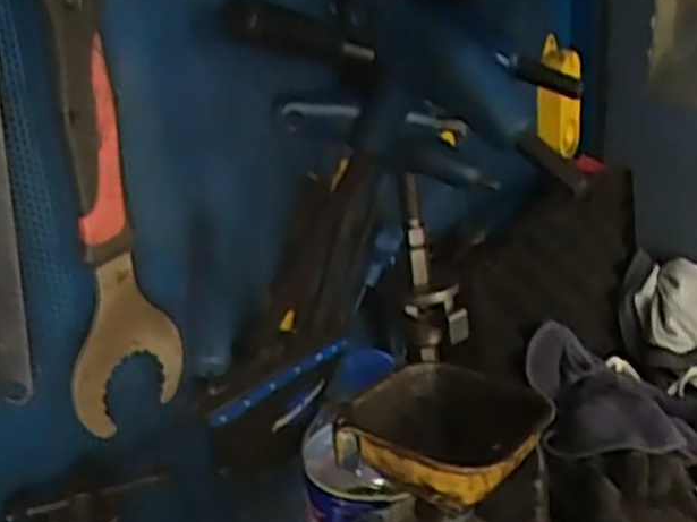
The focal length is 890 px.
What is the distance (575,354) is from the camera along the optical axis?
0.82 m

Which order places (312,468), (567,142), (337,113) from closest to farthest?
(337,113), (312,468), (567,142)

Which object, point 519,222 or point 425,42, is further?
point 519,222

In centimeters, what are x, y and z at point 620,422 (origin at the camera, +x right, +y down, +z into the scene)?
(22.9, 13.6, 76.0)

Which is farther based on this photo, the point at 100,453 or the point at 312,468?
the point at 312,468

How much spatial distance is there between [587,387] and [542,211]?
6.57 inches

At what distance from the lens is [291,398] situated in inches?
23.00

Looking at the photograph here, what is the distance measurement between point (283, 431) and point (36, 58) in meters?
0.29

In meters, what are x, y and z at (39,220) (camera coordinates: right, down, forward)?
(-0.164, -0.022, 0.468)

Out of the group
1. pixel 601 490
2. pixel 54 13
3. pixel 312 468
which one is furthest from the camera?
pixel 601 490

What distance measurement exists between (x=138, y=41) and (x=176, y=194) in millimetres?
89

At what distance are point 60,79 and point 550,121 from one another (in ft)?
1.75

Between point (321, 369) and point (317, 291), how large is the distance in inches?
2.12

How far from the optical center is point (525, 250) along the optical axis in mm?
794

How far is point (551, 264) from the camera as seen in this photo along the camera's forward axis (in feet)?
2.78

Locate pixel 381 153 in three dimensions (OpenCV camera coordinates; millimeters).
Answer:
(19, -63, 520)

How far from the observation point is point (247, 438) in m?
0.59

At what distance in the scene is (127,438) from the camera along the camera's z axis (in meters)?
0.52

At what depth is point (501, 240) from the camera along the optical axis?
75.8cm

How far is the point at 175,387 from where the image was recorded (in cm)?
53.3

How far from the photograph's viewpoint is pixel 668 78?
597mm

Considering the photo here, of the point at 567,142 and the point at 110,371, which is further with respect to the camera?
the point at 567,142

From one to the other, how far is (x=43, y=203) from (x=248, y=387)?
0.17 metres
